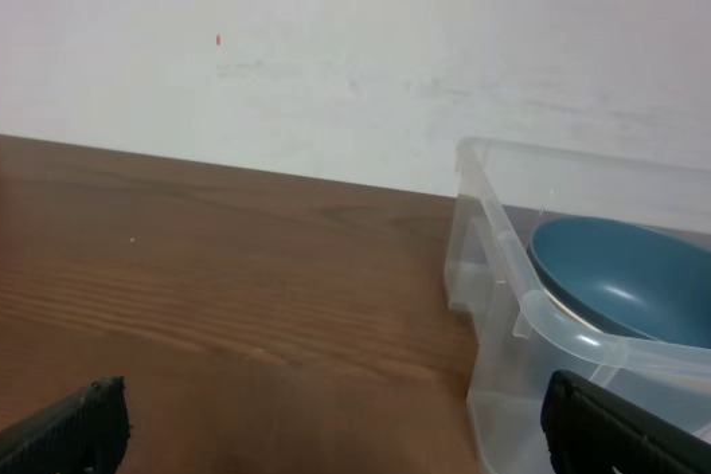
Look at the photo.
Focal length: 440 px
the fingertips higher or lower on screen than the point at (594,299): lower
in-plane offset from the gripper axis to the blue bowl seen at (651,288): 266 millimeters to the right, 117 millimeters down
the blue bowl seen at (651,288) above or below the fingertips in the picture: above
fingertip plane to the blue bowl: 233 millimeters
